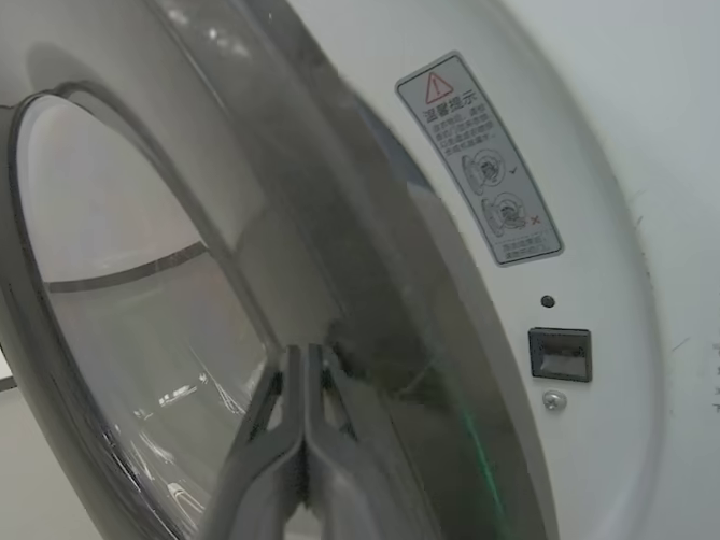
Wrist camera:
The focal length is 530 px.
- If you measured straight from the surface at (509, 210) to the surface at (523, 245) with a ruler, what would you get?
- Around 15 millimetres.
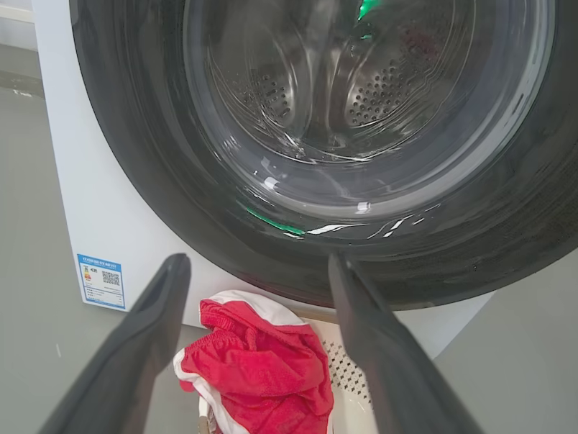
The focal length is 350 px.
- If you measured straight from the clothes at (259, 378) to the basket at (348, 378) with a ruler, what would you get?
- Around 206 millimetres.
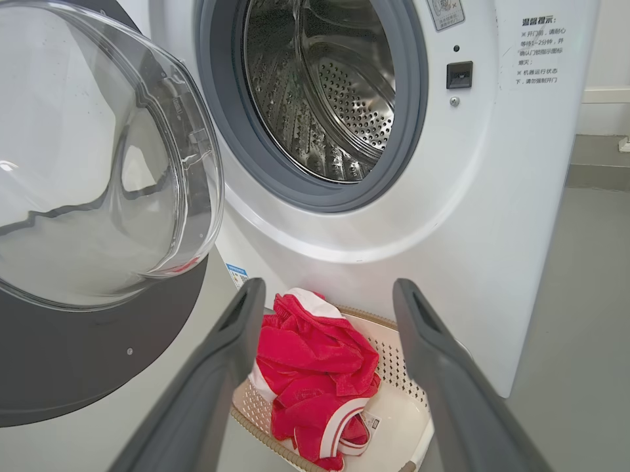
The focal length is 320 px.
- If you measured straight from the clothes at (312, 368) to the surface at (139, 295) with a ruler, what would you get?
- Around 250 millimetres.
